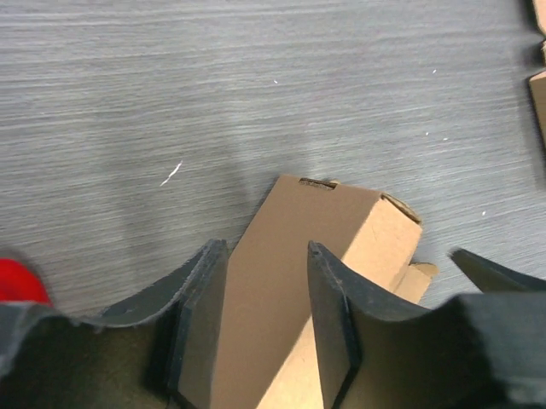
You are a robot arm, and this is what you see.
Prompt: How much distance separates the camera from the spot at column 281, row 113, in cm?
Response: 27.9 cm

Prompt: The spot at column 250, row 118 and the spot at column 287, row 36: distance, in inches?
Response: 2.9 in

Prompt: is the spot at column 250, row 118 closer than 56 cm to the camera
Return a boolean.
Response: True

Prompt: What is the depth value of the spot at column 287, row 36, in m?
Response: 0.273 m

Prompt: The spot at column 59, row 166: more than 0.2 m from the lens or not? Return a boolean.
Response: True

